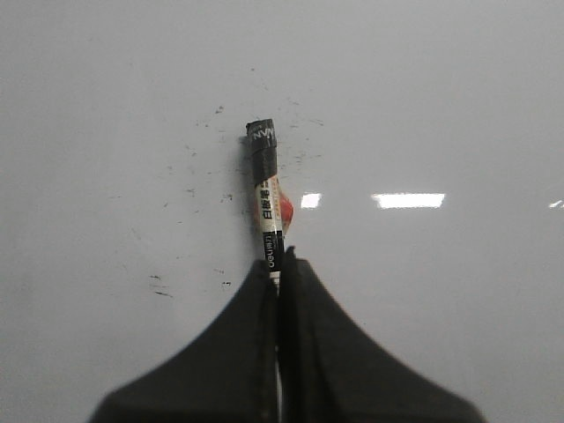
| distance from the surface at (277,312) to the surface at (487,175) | 11.1 inches. |
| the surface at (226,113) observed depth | 13.3 inches. |
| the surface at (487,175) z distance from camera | 13.5 inches. |
